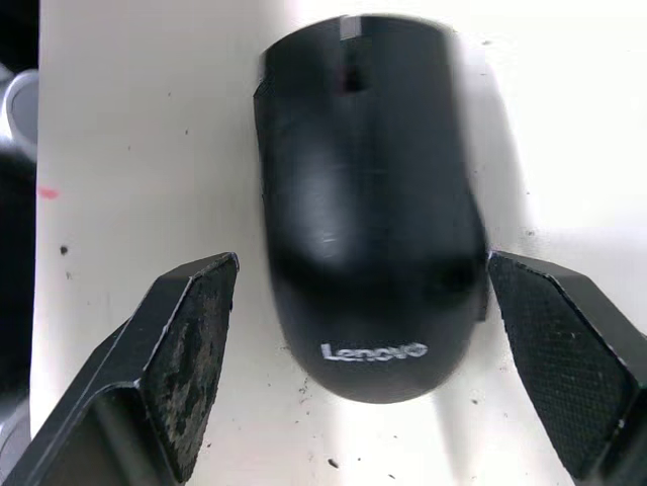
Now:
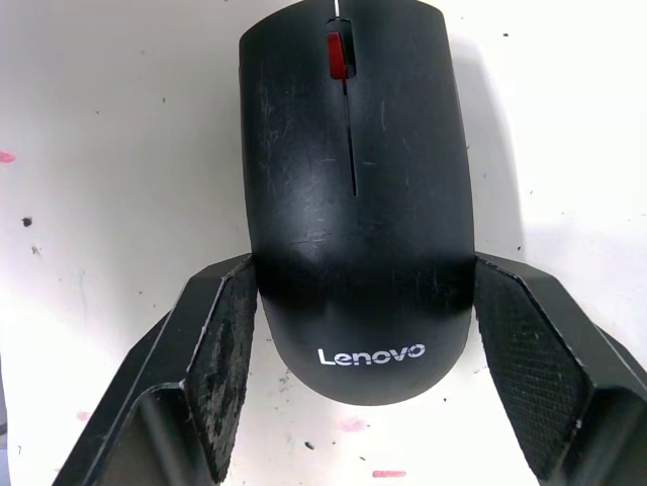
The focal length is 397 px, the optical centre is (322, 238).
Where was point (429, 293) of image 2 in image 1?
moved
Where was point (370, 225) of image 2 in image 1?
moved
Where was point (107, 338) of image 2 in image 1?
hidden
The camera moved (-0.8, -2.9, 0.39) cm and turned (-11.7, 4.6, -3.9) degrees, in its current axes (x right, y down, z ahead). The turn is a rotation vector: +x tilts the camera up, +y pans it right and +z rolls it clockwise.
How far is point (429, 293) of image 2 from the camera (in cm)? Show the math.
Match in image 1: it moved, so can't triangulate
Estimated depth ≈ 9.3 cm
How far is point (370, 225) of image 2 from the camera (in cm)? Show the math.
Match in image 1: it moved, so can't triangulate
Estimated depth ≈ 9.2 cm
